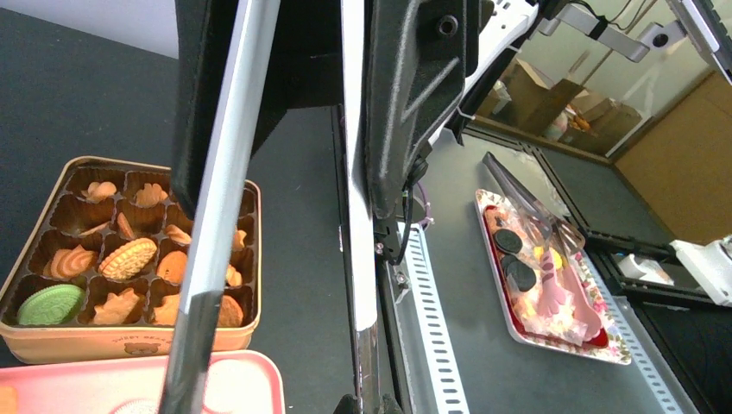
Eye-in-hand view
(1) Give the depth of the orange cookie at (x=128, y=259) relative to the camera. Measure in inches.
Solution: 12 inches
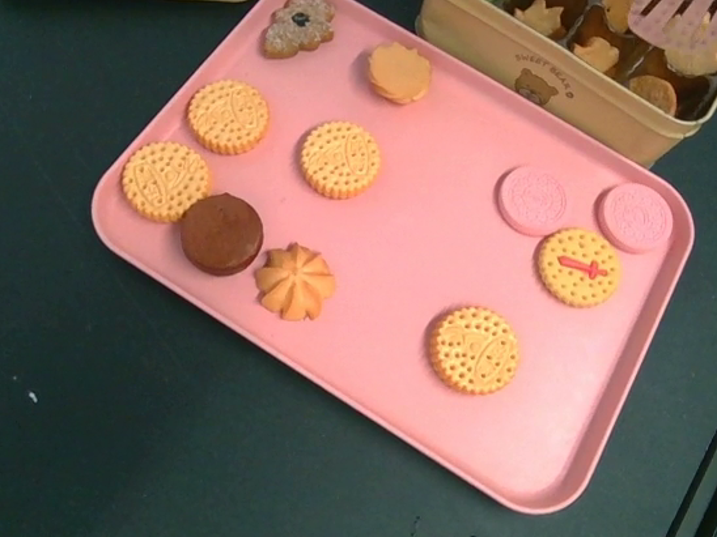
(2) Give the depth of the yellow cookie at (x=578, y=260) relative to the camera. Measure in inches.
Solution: 13 inches
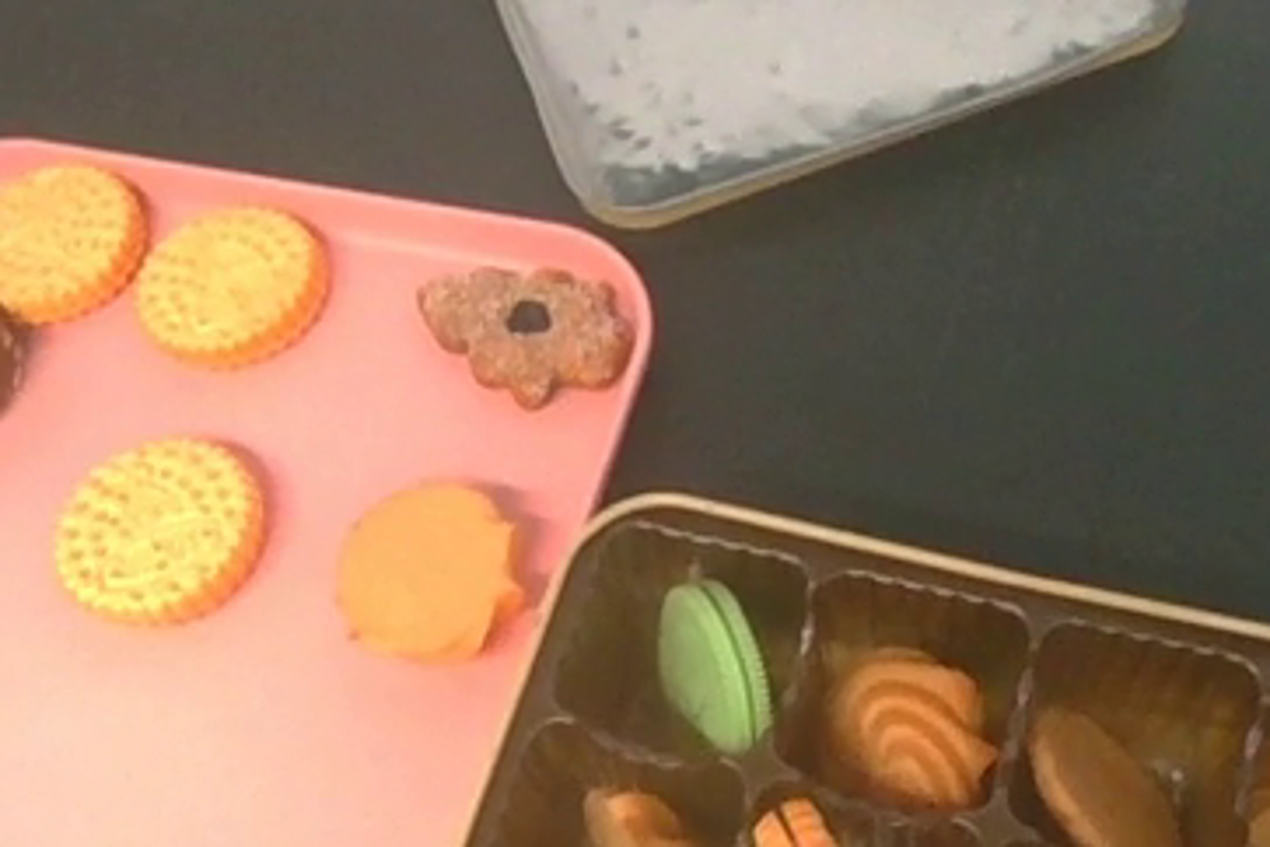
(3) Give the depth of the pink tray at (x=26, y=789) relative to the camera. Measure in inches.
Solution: 13 inches
